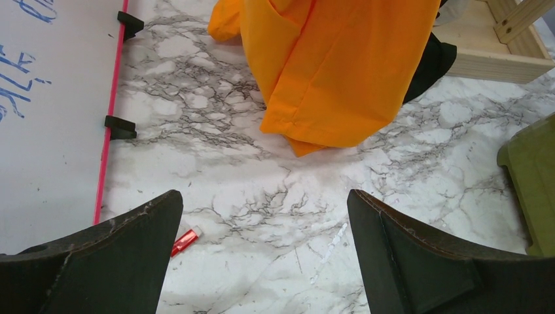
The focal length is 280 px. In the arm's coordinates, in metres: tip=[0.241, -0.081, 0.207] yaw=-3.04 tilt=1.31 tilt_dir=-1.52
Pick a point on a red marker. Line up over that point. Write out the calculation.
Red marker: at (193, 233)
Going straight down, the gripper lands at: (235, 246)
Offset right in the picture ≈ -0.047 m
Offset up in the picture ≈ 0.011 m
Picture right, in the arm's axes = (cos(yaw), sin(yaw)) = (cos(-3.04), sin(-3.04)) = (-0.995, -0.101)
Picture up, in the arm's axes = (-sin(yaw), cos(yaw)) = (0.101, -0.995)
Move = offset right × picture right + offset up × picture up = -0.047 × (-0.995, -0.101) + 0.011 × (0.101, -0.995) = (0.048, -0.006) m
Target = tip + move = (0.241, -0.081) + (0.048, -0.006) = (0.289, -0.087) m
Distance to move = √(0.048² + (-0.006)²) = 0.048 m
Already lined up (within 0.02 m)? 0.048 ≥ 0.02, so no
